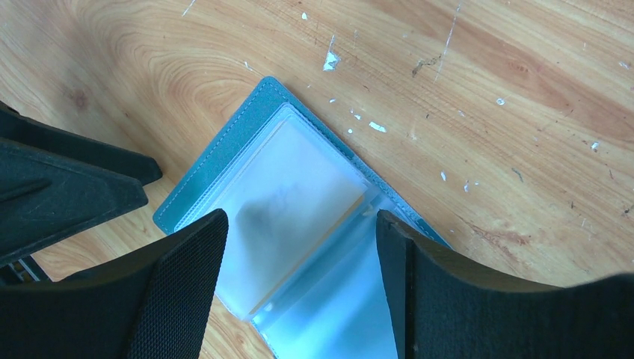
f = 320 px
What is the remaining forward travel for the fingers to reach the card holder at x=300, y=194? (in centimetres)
0.9

